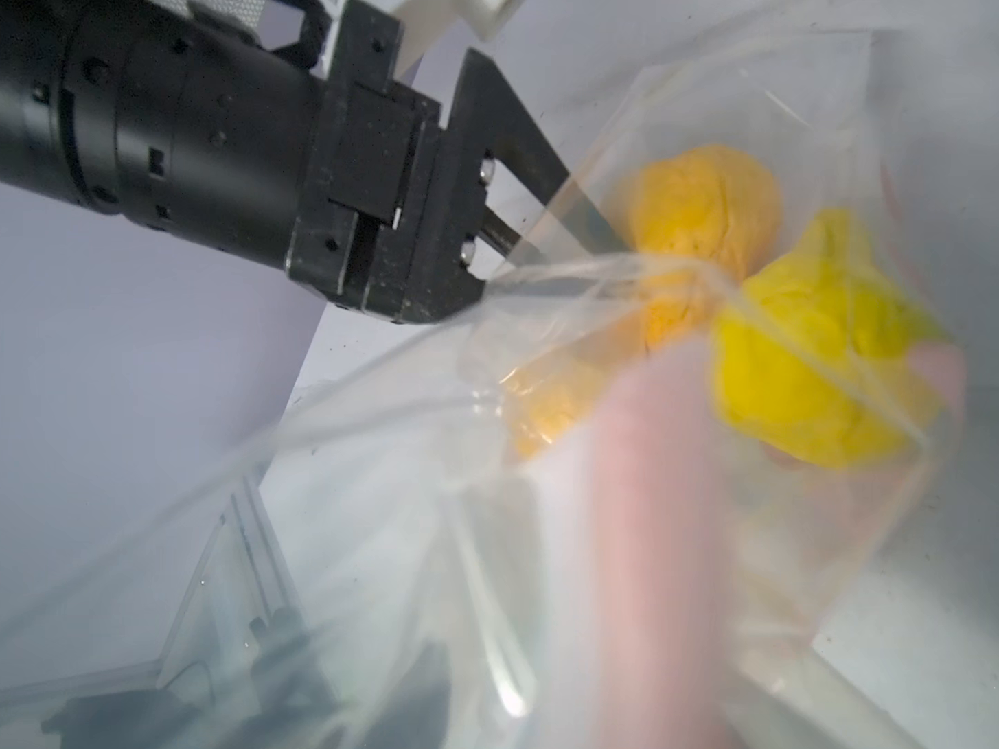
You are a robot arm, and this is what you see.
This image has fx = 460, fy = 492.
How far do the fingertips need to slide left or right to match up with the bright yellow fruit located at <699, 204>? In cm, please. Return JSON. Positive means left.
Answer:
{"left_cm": -5.2}
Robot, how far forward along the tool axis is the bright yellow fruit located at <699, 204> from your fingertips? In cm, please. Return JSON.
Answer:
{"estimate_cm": 10.8}
